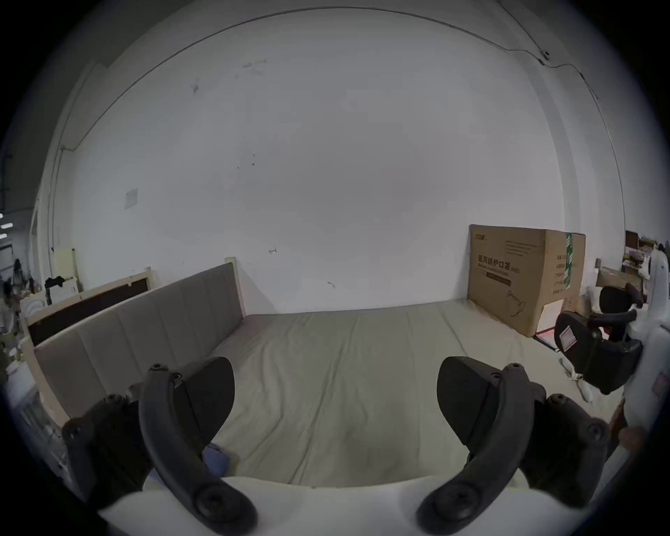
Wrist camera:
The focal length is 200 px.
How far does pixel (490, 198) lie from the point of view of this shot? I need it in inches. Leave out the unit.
40.2
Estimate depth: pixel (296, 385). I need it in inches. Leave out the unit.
22.6
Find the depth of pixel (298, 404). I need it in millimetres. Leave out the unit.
488
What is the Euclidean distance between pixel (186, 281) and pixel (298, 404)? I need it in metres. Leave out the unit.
0.651
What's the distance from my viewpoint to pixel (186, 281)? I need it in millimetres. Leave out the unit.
682
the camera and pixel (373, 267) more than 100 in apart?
No.
